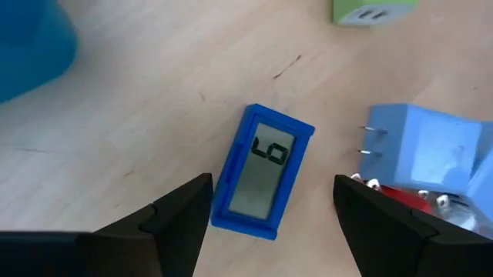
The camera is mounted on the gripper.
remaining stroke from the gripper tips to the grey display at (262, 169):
2cm
